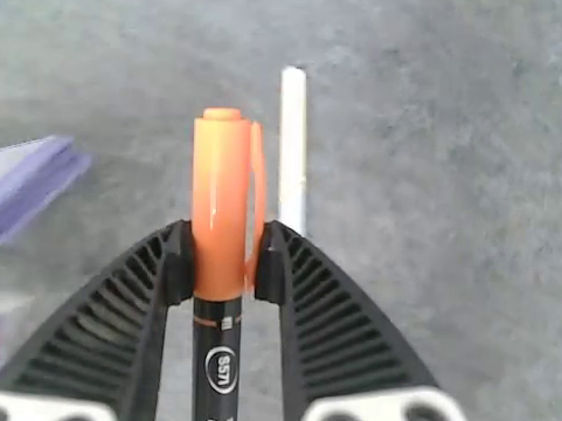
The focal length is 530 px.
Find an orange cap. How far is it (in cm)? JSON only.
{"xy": [228, 142], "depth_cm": 11.7}
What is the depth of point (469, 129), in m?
0.317
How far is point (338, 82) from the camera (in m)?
0.323
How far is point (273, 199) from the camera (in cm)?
31.3
